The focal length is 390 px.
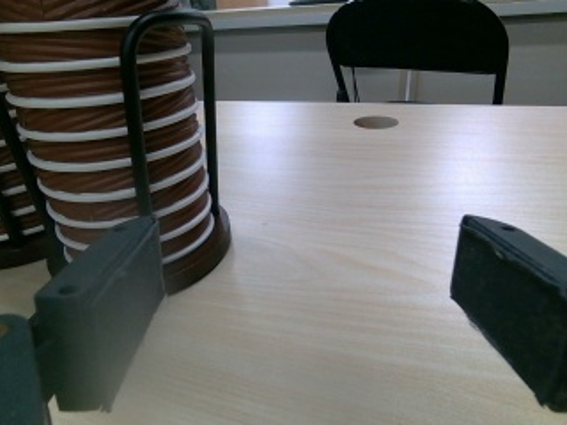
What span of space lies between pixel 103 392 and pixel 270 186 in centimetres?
24.9

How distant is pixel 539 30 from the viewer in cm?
130.1

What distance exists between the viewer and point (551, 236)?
0.232 metres

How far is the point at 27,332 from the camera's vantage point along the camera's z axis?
0.060 meters

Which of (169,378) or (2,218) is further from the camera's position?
(2,218)

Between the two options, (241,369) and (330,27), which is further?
(330,27)

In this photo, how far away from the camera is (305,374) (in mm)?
158

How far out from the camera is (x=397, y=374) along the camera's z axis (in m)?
0.156

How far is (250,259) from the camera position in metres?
0.228

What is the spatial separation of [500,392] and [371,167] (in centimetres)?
21.7

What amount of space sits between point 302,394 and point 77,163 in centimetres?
13.6

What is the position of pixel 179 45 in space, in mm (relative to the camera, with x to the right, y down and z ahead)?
(-48, -78, 177)

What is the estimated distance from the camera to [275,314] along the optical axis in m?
0.189

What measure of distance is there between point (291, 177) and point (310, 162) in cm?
3.5

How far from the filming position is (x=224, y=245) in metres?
0.229

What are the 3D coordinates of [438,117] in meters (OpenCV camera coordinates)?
(0.178, -0.109, 0.446)

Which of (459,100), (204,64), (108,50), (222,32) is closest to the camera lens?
(108,50)
